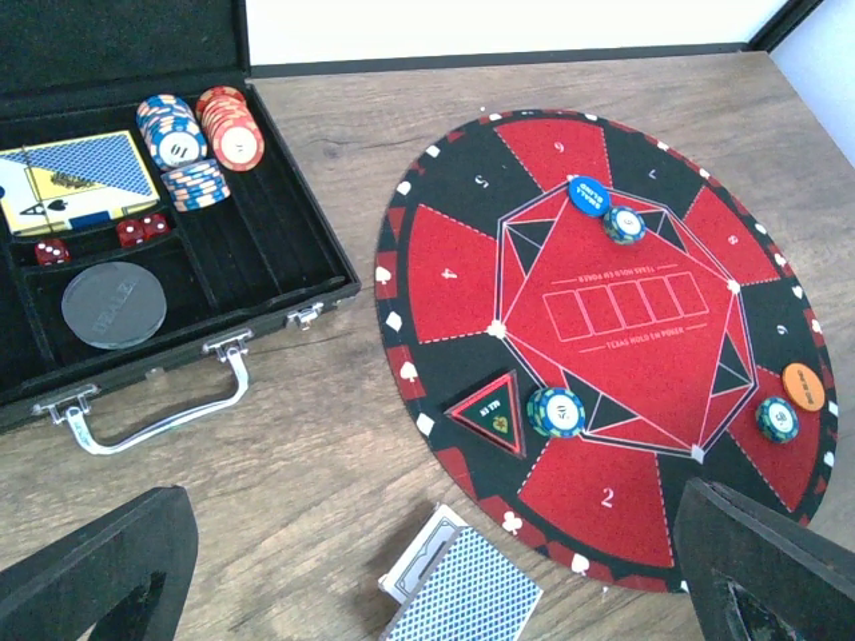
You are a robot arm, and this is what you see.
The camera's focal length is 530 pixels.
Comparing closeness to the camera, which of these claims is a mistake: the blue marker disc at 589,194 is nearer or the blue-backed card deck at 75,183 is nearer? the blue marker disc is nearer
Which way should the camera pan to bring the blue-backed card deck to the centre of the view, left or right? left
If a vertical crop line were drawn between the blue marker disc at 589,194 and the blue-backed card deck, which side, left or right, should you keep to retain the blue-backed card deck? left
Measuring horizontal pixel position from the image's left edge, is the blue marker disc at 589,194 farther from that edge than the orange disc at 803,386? no
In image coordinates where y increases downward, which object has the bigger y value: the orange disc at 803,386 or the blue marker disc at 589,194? the orange disc
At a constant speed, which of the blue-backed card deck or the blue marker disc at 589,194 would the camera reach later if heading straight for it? the blue marker disc
